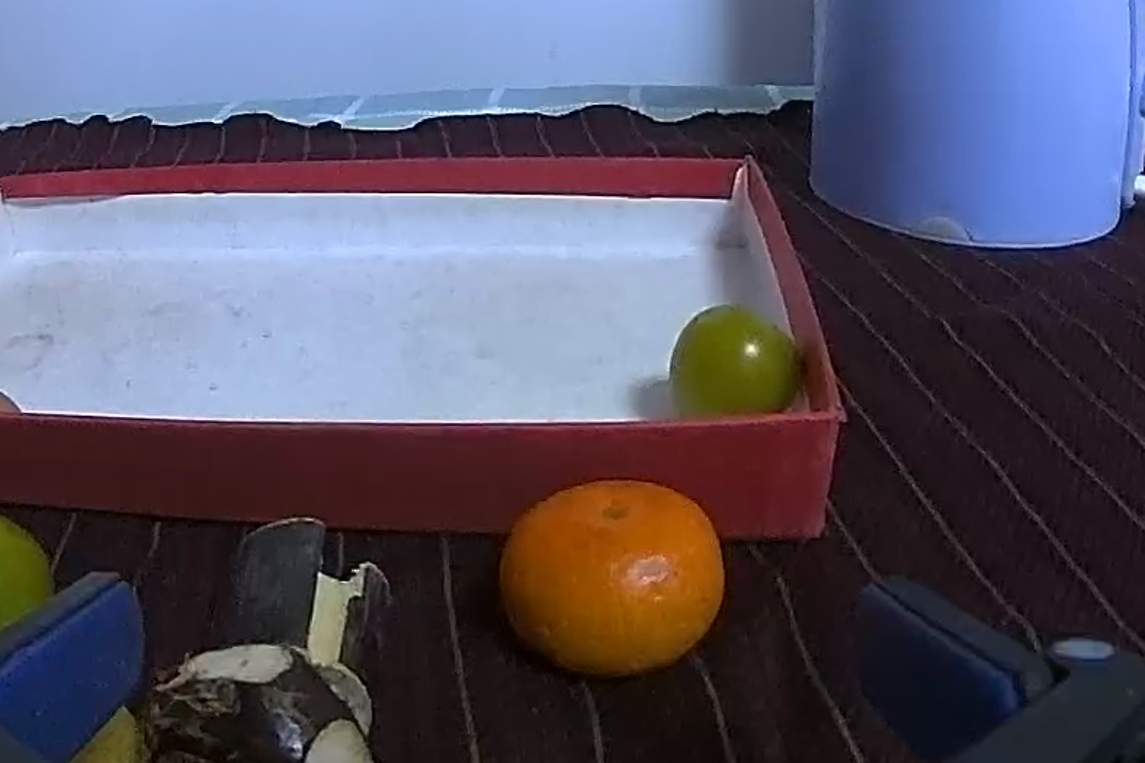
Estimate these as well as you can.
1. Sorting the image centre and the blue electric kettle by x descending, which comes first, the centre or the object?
The object.
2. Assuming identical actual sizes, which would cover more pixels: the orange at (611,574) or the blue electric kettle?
The orange.
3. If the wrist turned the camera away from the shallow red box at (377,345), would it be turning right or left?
Right.
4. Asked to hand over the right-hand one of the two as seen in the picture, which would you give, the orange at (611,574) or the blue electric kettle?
The blue electric kettle.
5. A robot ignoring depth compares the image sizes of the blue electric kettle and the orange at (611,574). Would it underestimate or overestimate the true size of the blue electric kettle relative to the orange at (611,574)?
Underestimate.
